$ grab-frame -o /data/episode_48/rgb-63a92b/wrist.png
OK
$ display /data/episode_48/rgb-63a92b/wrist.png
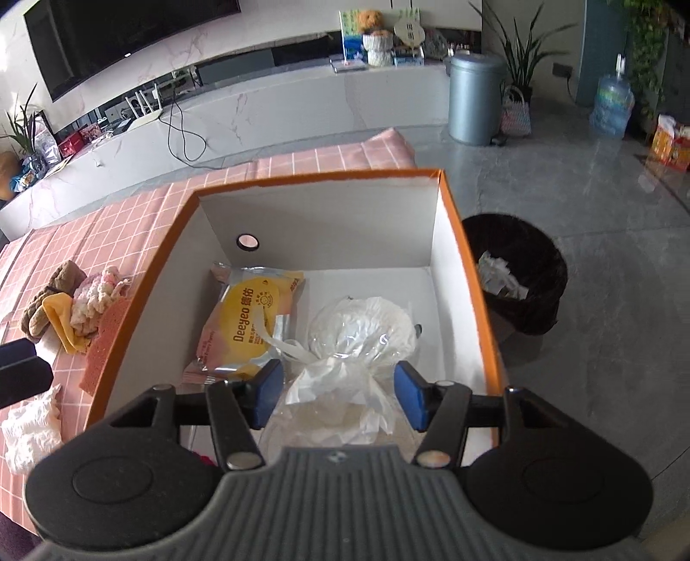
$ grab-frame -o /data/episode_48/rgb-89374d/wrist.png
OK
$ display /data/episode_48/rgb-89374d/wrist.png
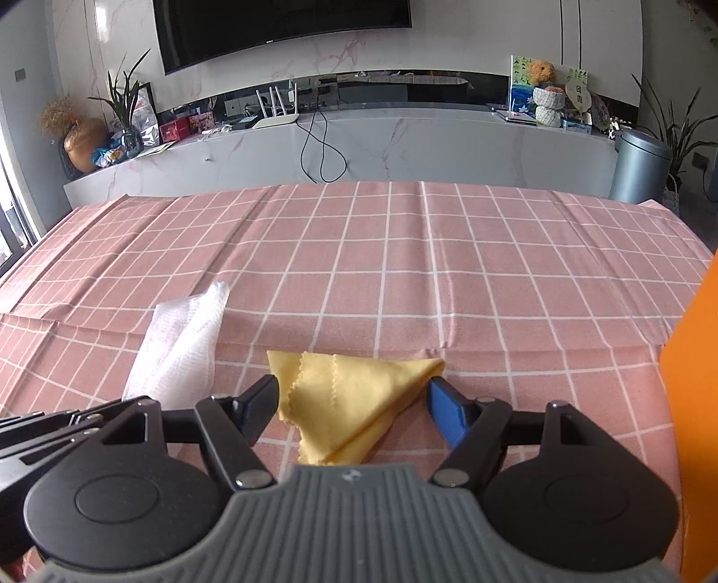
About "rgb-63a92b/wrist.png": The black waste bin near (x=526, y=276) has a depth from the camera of 60.5 cm.
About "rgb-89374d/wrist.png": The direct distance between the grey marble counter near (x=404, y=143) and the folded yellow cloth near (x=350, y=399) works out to 127.9 cm.
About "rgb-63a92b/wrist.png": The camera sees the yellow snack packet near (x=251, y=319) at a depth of 26.1 cm.
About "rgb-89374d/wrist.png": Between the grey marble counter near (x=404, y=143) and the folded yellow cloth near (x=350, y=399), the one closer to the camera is the folded yellow cloth.
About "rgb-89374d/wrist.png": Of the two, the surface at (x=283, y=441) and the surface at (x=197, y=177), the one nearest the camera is the surface at (x=283, y=441).
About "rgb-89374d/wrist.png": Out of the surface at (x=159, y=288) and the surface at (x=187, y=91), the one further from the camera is the surface at (x=187, y=91).
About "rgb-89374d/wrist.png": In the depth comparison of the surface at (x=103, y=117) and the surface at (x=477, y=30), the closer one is the surface at (x=477, y=30).
